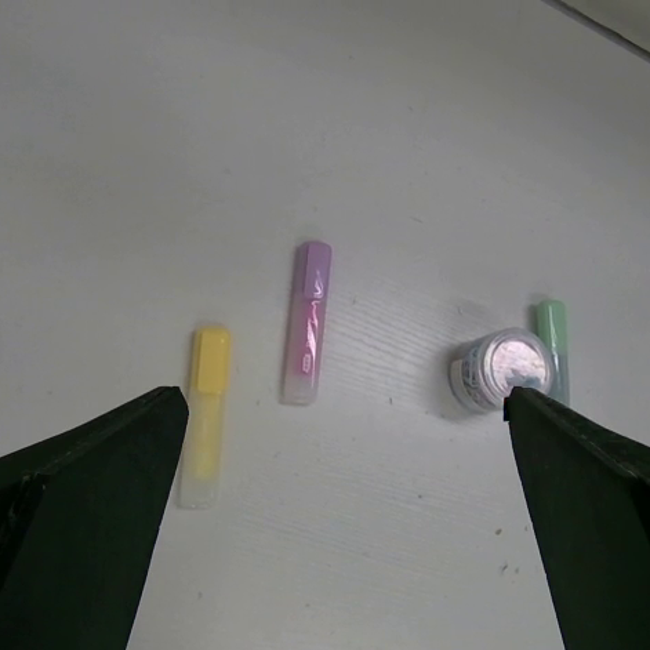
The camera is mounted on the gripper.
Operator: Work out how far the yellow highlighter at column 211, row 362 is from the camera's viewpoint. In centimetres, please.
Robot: I'd say 36 cm.
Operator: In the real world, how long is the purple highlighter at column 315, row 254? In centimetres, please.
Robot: That's around 12 cm.
